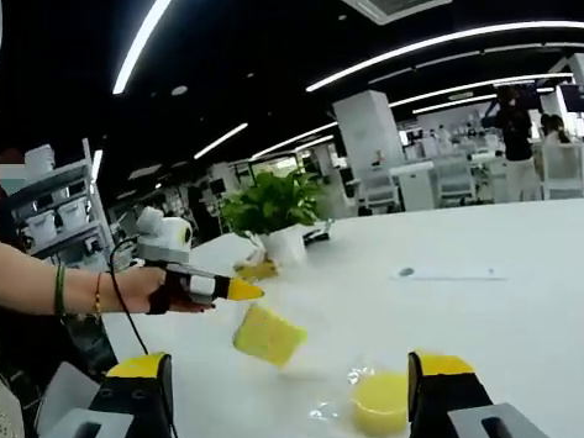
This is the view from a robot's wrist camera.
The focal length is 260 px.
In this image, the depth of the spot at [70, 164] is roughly 1.613 m.
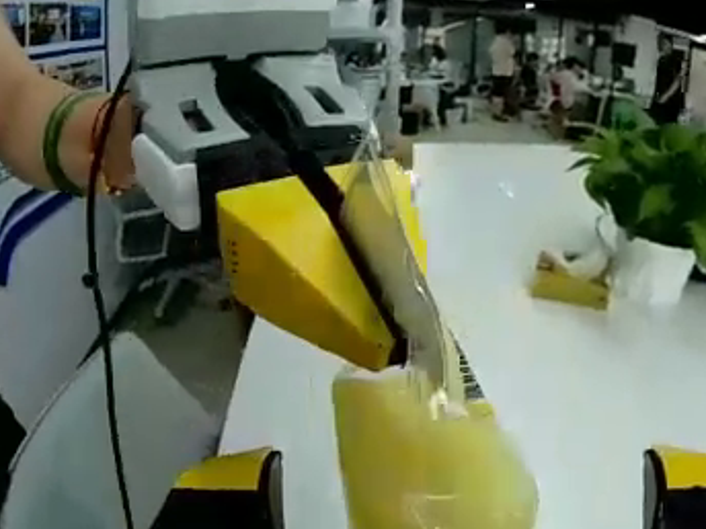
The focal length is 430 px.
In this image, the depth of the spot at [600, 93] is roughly 4.667 m.
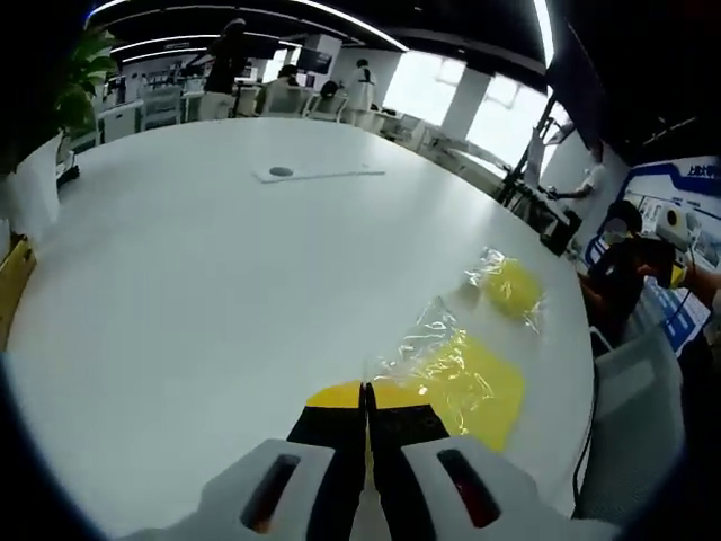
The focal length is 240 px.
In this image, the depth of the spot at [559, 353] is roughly 0.233 m.
